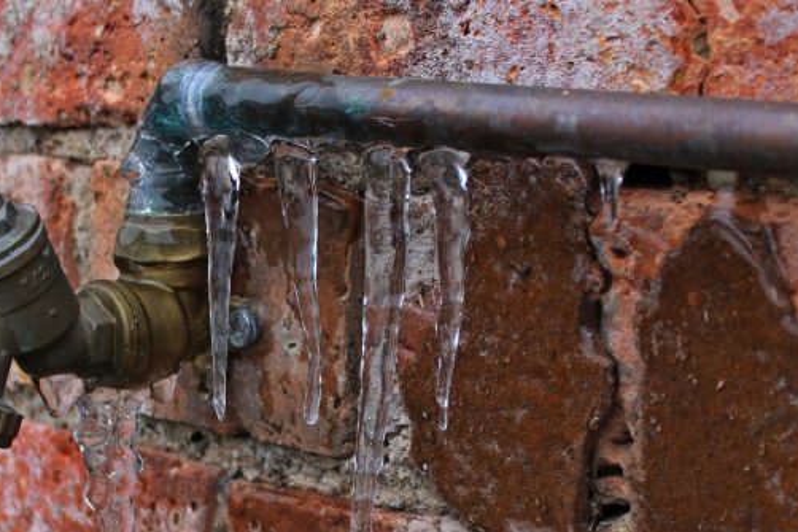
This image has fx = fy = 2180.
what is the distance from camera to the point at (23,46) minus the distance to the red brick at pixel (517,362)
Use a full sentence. Depth-wise, the point at (23,46) exceeds the red brick at pixel (517,362) by 9.7 cm.
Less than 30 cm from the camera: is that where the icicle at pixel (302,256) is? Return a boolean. false
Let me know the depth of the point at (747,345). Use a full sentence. The image puts the point at (747,345) at a depth of 43.8 cm.
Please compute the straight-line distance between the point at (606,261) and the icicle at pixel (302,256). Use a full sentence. The vector from the point at (606,261) to the icicle at pixel (302,256) has a length of 7.7 cm.
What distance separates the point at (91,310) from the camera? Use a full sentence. The estimated depth of the point at (91,310) from the camera is 49.1 cm.
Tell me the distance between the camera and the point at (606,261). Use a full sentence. From the lens, the point at (606,261) is about 45.8 cm away.
